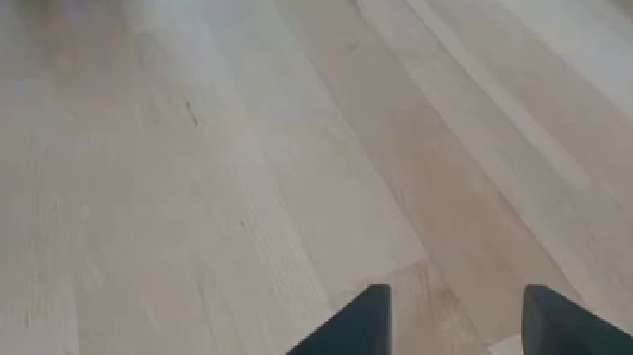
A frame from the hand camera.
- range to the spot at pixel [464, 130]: 29.6 centimeters
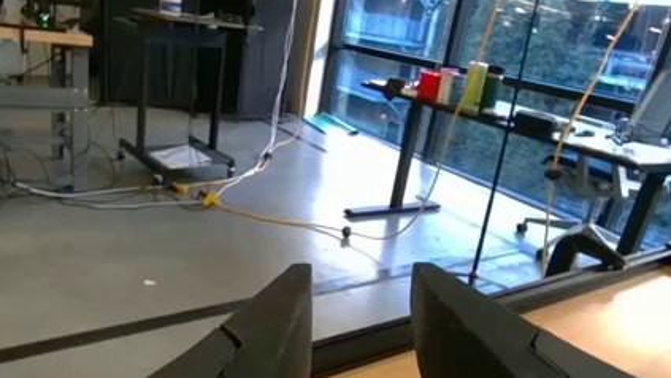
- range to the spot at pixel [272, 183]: 331.8 centimeters
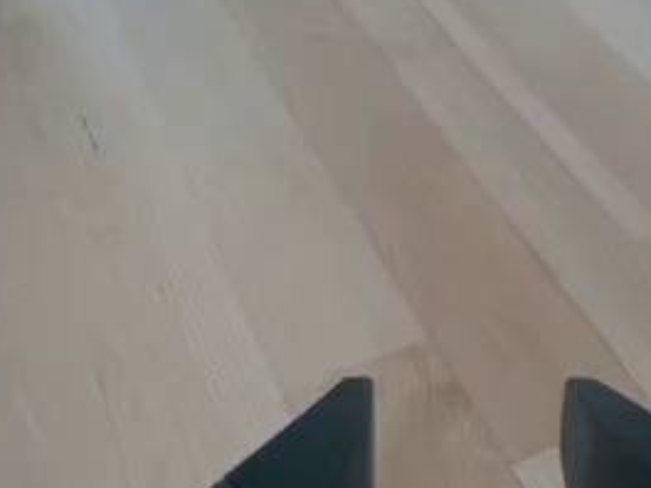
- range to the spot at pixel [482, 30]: 35.9 centimeters
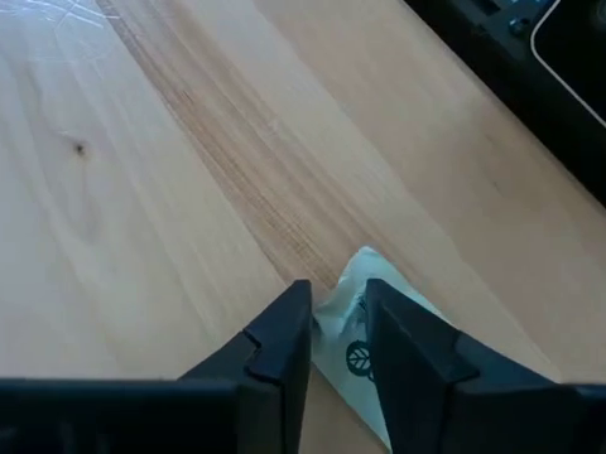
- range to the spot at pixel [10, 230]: 10.7 centimeters
